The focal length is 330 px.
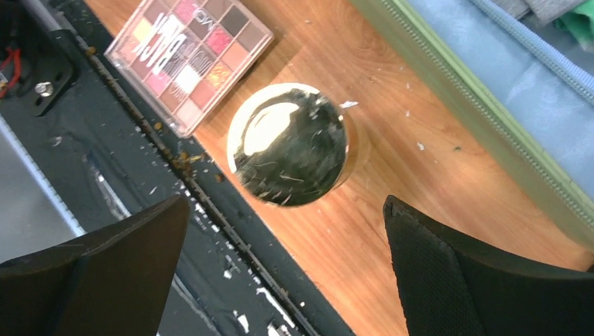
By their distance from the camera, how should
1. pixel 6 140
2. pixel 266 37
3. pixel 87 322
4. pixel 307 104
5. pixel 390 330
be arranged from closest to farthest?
1. pixel 87 322
2. pixel 307 104
3. pixel 266 37
4. pixel 390 330
5. pixel 6 140

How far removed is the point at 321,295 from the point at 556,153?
0.211m

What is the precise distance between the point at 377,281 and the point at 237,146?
0.202 meters

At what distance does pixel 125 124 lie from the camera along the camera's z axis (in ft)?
1.037

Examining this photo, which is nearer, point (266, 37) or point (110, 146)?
point (266, 37)

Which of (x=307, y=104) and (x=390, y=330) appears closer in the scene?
(x=307, y=104)

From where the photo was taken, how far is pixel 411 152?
9.93 inches

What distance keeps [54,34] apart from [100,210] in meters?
0.184

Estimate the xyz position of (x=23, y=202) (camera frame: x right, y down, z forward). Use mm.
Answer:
(-290, 37, 350)

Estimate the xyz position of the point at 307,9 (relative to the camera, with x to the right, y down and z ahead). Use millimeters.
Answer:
(8, -128, 265)

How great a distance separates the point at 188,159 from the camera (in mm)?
322

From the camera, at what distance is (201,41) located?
0.825ft

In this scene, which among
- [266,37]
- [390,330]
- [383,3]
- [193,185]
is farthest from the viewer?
[193,185]

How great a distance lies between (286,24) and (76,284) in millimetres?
247

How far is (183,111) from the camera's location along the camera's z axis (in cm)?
26.0

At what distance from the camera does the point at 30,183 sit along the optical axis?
0.346 metres

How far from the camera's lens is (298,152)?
103mm

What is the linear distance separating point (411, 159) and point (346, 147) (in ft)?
0.548

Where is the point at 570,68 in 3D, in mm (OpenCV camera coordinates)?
(120, -44, 144)

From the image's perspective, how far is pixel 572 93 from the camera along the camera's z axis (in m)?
0.143

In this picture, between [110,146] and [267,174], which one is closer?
[267,174]

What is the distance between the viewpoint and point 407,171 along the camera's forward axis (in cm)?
25.4

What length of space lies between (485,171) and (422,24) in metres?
0.148
